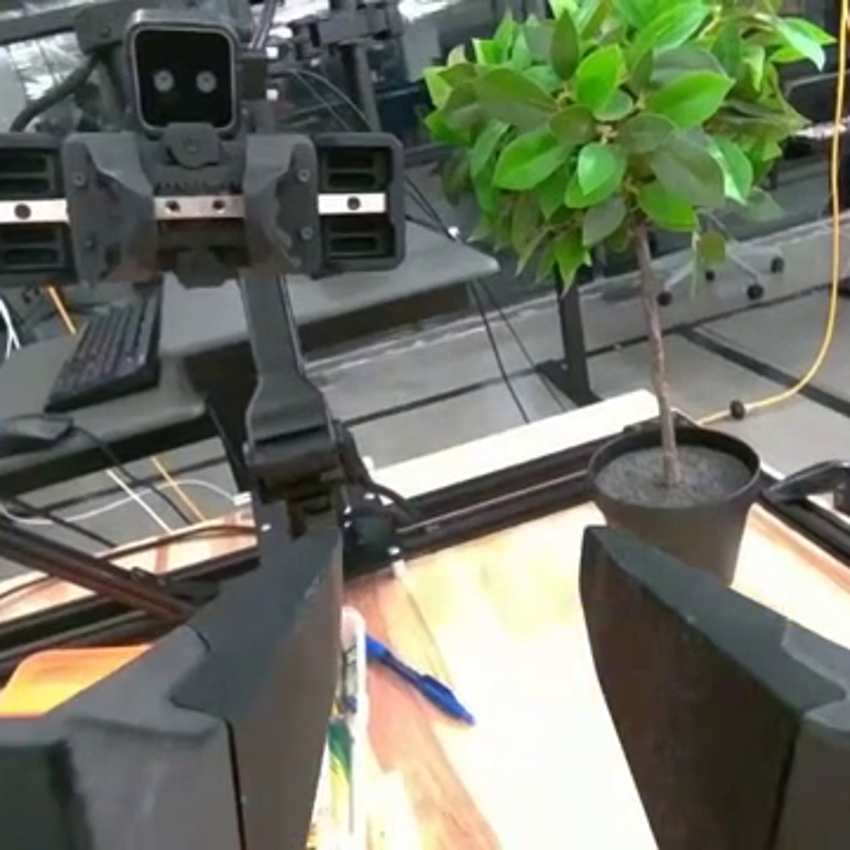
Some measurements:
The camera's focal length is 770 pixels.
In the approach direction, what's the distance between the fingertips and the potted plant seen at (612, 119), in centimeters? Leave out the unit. 31.5
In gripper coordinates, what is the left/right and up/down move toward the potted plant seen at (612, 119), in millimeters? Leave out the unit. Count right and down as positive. 95, -64
